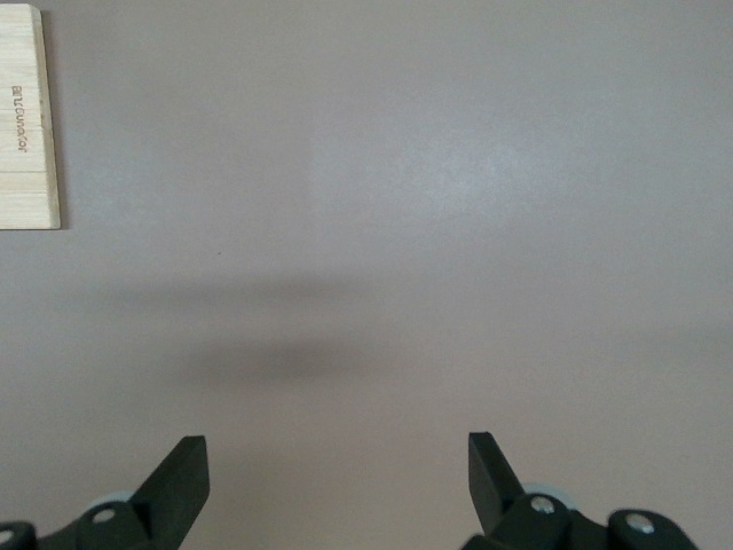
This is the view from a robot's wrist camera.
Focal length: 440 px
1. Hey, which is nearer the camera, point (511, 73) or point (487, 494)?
point (487, 494)
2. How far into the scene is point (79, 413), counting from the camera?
21.3 in
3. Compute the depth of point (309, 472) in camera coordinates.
21.6 in
